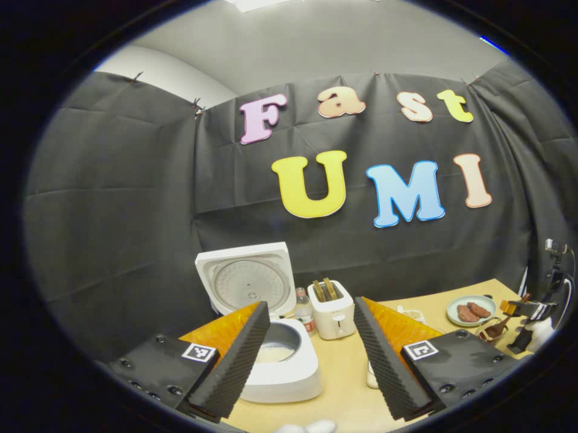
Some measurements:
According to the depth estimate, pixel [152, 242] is 76 cm from the camera.
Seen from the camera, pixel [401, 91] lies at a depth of 73 cm.
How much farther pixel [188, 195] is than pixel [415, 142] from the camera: 30 cm.
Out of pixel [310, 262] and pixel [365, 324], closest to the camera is pixel [365, 324].
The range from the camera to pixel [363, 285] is 85 cm.
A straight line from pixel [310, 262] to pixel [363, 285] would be 30 cm long.
